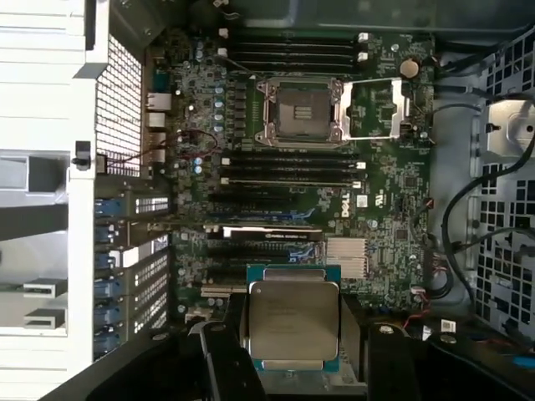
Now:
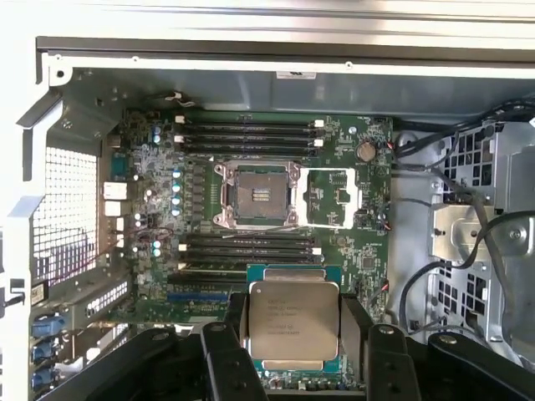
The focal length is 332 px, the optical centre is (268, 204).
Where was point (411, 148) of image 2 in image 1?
[452, 68]
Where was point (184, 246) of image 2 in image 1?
[227, 160]
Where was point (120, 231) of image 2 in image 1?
[162, 146]
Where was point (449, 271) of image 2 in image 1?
[493, 187]
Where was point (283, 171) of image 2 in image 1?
[326, 88]
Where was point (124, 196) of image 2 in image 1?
[168, 107]
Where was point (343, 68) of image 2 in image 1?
out of view
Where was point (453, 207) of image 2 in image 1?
[509, 102]
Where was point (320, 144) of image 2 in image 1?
[365, 57]
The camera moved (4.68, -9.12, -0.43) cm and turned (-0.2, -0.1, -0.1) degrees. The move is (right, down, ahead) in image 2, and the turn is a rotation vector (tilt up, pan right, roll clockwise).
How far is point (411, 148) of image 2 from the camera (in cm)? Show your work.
In image 1: (452, 68)
Lens distortion: small
With the camera's turn undone = (452, 68) rotated by (0.2, 0.1, 0.1) degrees = (453, 67)
Parallax in y = 67 - 148 = -81 px
Pixels from centre = 67 - 204 = -137 px
Depth = (focal length × move down - pixels from centre × move ahead) / parallax = (332 × (-9.12) - (-137) × (-0.43)) / (-81) = (-3027.84 - 58.91) / (-81) = -3086.75 / (-81) = 38.1 cm
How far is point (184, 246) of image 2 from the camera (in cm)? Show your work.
In image 1: (227, 160)
Lens distortion: small
With the camera's turn undone = (227, 160) rotated by (0.2, 0.1, 0.1) degrees = (228, 159)
Parallax in y = 159 - 246 = -87 px
Pixels from centre = 159 - 204 = -45 px
Depth = (focal length × move down - pixels from centre × move ahead) / parallax = (332 × (-9.12) - (-45) × (-0.43)) / (-87) = (-3027.84 - 19.35) / (-87) = -3047.19 / (-87) = 35.0 cm
